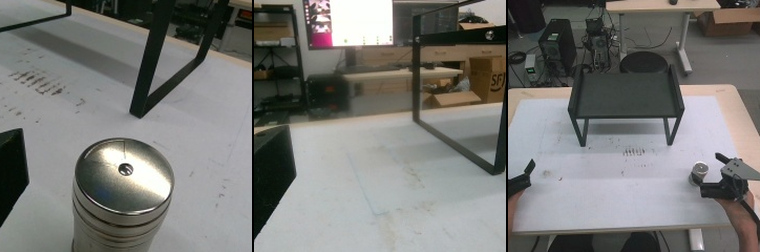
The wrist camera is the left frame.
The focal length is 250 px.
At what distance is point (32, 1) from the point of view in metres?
0.555

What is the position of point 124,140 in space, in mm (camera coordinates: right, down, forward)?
(-1, 6, 114)

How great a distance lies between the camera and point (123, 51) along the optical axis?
39.2 cm

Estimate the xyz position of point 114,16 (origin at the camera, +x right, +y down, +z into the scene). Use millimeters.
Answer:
(-121, -1097, 2446)

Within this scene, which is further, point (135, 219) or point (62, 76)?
point (62, 76)

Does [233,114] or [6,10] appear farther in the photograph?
[6,10]

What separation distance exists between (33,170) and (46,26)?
0.338m

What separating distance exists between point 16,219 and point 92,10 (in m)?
2.308

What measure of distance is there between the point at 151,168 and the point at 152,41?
5.45 inches

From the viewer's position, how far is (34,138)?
21.6 cm

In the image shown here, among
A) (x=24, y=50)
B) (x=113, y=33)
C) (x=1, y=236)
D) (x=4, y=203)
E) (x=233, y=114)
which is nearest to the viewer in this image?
(x=4, y=203)

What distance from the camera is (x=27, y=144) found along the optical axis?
0.688 ft

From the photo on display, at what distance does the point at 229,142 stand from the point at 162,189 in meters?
0.176

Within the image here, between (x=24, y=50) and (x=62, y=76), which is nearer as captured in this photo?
(x=62, y=76)

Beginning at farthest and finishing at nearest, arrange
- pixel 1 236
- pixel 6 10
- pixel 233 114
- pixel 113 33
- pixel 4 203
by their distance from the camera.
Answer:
1. pixel 6 10
2. pixel 113 33
3. pixel 233 114
4. pixel 1 236
5. pixel 4 203

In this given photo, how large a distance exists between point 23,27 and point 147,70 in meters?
0.302

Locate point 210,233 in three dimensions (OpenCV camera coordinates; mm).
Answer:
(57, 73, 169)

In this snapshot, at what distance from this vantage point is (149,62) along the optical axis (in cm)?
22.0

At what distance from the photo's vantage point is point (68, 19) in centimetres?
48.2

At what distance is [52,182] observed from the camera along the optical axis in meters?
0.184

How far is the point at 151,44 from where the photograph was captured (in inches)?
8.27

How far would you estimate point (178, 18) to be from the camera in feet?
9.209

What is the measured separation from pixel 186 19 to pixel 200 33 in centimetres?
135.2
